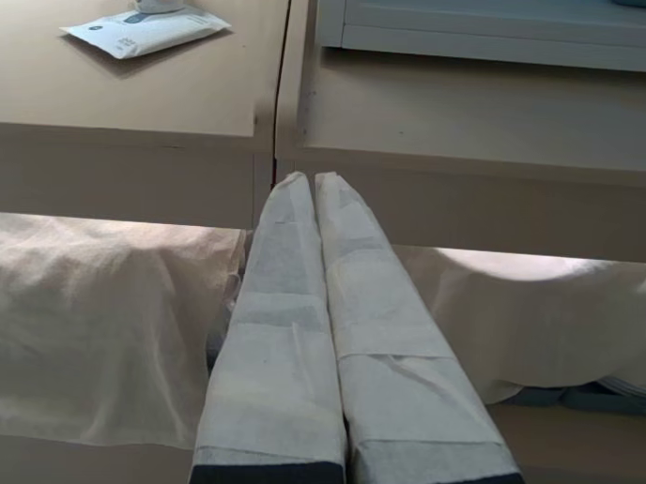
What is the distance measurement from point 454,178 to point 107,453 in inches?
24.99

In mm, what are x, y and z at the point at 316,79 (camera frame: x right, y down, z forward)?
(-6, -133, 502)

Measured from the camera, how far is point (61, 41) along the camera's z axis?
51.6cm

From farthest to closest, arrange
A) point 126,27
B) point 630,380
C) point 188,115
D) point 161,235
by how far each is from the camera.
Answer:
point 630,380, point 161,235, point 126,27, point 188,115

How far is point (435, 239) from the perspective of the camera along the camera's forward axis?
0.503 meters

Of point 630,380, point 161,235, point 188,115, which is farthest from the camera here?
point 630,380

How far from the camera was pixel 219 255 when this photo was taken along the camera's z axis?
751 millimetres

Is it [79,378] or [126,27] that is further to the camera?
[79,378]

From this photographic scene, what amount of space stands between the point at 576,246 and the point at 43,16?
50.8 cm

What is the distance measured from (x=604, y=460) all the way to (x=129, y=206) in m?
0.698

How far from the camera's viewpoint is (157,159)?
0.452 metres

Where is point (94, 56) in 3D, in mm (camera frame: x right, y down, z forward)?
(-194, -157, 501)

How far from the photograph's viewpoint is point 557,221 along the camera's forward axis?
486mm

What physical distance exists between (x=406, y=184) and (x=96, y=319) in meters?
0.468

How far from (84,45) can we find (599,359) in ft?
2.247

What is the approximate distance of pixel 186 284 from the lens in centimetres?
74.2

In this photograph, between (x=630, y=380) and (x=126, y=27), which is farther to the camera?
(x=630, y=380)

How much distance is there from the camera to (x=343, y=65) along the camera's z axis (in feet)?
1.697

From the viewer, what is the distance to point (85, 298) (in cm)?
73.9

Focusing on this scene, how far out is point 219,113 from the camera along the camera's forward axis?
0.454m

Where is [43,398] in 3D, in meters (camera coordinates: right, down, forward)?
(-0.370, 0.207, 0.785)

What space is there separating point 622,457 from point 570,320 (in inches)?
8.92

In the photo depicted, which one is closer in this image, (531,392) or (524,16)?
(524,16)
